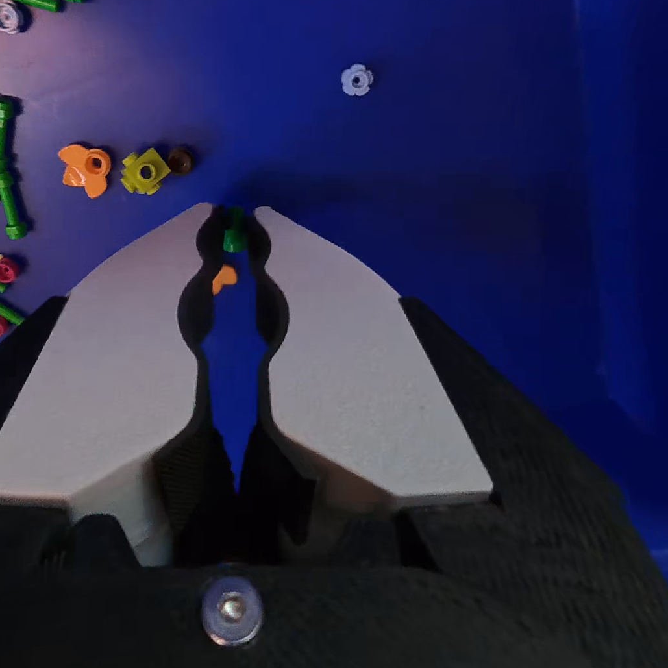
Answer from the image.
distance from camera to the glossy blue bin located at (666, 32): 4.3 inches
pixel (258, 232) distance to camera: 4.5 inches
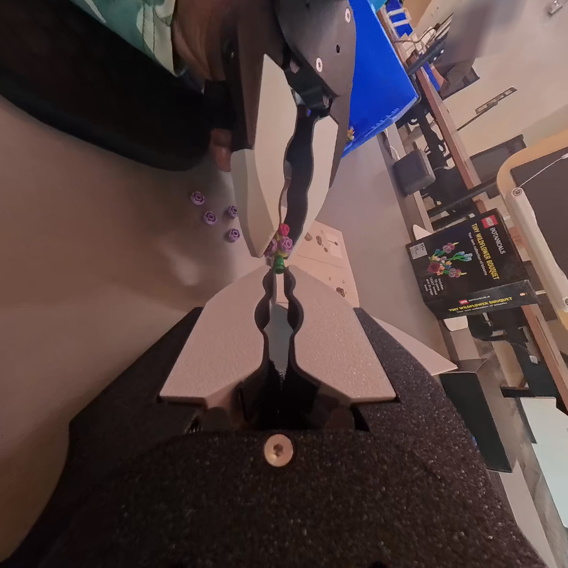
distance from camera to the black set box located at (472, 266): 14.6 inches
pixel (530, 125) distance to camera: 135.0 inches
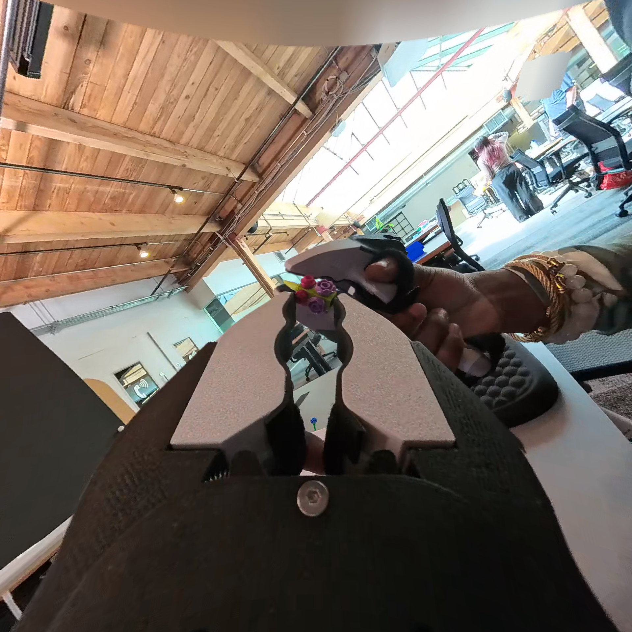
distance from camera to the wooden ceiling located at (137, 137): 111.0 inches
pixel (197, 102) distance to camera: 116.9 inches
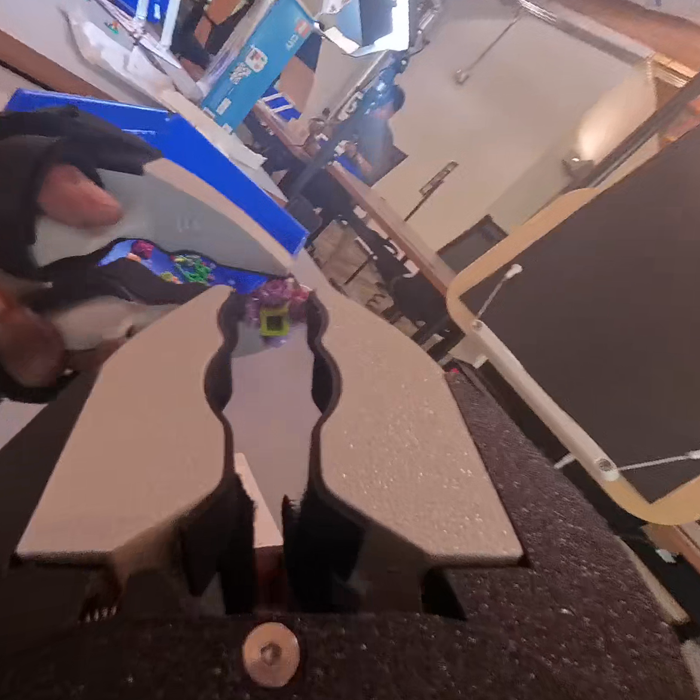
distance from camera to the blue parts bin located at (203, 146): 20.9 inches
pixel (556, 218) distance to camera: 24.6 inches
